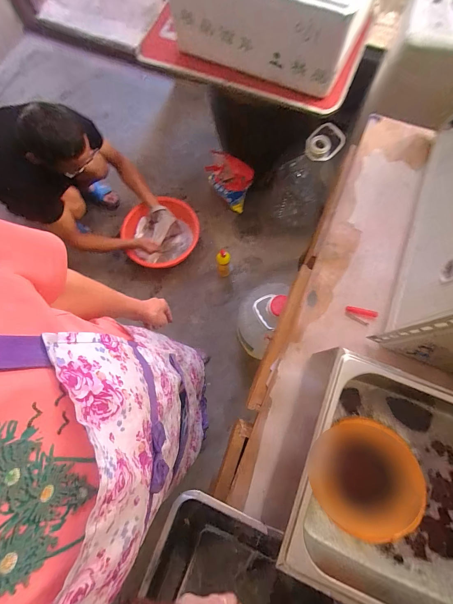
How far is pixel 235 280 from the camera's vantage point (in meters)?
1.432

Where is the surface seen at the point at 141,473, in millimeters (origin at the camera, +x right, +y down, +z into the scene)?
(-72, 145, 234)

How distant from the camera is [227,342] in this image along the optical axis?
4.395 feet

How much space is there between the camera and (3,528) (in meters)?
0.155

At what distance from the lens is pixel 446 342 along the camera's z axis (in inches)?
15.85

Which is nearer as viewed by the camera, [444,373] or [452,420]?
[452,420]

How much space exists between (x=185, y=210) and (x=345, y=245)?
96.7 cm

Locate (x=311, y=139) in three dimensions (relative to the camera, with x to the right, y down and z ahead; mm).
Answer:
(338, -644, 1097)

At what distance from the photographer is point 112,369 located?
24.8 centimetres

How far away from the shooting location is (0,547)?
6.06 inches

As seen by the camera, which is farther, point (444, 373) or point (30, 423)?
point (444, 373)

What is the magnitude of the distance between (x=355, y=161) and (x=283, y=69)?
546 millimetres

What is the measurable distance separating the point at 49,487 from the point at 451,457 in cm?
50.3

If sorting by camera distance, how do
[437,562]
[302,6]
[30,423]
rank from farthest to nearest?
1. [302,6]
2. [437,562]
3. [30,423]

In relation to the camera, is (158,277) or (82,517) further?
(158,277)

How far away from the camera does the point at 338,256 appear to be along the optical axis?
598 mm

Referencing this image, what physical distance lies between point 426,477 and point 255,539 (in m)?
0.284

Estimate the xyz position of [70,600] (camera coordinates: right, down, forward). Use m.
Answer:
(-0.099, 0.190, 0.175)

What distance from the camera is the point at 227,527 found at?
0.461 meters

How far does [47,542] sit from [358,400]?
0.402 m

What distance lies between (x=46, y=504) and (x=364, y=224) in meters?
0.686

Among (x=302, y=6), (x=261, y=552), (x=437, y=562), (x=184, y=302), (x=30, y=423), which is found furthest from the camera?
(x=184, y=302)

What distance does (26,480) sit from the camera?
168 millimetres
